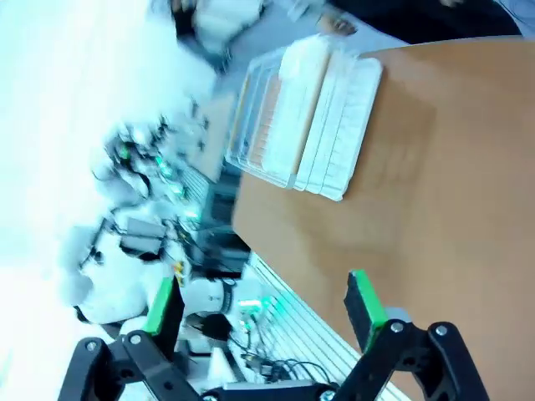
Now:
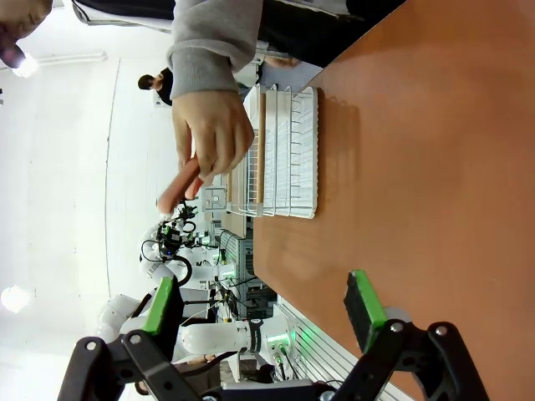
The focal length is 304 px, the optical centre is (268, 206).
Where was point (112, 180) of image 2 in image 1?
[84, 91]
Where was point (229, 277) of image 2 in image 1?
[192, 220]
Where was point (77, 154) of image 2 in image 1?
[54, 59]
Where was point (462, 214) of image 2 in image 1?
[529, 263]
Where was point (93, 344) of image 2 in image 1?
on the gripper
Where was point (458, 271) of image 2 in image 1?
[508, 313]
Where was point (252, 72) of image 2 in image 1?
[255, 13]
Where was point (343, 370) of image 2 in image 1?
[323, 356]
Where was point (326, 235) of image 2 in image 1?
[352, 223]
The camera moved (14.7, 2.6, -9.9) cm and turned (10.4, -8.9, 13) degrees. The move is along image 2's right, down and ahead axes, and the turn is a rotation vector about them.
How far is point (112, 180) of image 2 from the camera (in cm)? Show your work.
In image 1: (84, 91)
Lens distortion: too large to triangulate
Estimated depth ≈ 445.1 cm
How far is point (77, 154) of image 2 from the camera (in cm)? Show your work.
In image 1: (54, 59)
Lens distortion: too large to triangulate
Estimated depth ≈ 419.5 cm
